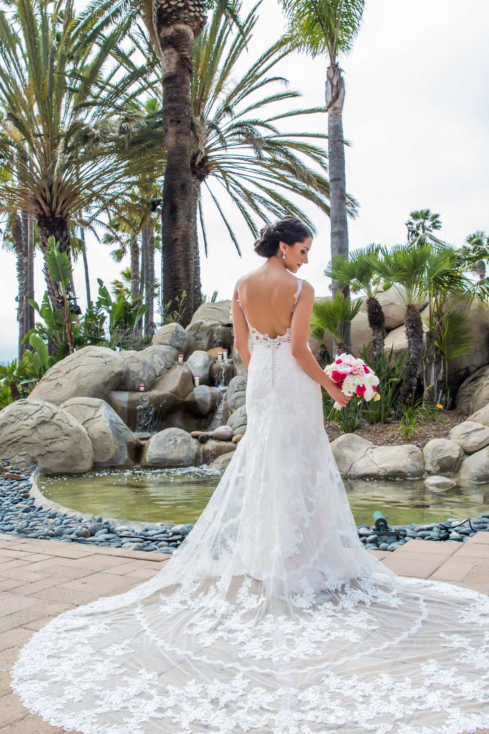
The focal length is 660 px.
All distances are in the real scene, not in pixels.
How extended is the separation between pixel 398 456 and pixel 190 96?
38.0ft

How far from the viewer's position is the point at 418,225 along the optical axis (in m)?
38.5

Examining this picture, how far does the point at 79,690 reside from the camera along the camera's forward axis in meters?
2.55

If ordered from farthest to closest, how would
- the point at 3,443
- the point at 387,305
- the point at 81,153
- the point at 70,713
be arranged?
the point at 81,153, the point at 387,305, the point at 3,443, the point at 70,713

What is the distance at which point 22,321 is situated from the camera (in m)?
24.4

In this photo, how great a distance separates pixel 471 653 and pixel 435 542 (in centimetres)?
233

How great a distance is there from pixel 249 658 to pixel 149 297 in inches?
792

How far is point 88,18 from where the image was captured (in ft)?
53.6

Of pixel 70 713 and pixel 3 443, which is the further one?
pixel 3 443

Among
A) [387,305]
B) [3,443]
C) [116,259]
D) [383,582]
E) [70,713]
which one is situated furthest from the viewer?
[116,259]

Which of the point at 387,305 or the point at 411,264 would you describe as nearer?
the point at 411,264

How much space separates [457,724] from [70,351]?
14595mm

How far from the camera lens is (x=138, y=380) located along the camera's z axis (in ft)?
44.8

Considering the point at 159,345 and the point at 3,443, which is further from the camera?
the point at 159,345

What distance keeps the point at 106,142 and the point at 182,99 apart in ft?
8.58

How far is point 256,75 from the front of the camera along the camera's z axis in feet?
61.3

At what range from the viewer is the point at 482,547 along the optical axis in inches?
186

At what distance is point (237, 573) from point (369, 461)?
22.6ft

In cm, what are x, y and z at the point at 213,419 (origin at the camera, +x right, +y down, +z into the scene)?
(-64, 109, 1362)

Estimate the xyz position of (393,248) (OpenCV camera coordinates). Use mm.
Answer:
(2807, -2219, 12344)

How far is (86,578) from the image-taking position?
13.6 ft

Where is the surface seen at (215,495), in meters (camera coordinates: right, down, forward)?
(-0.17, 0.74, 3.80)

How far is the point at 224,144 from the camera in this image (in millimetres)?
18691
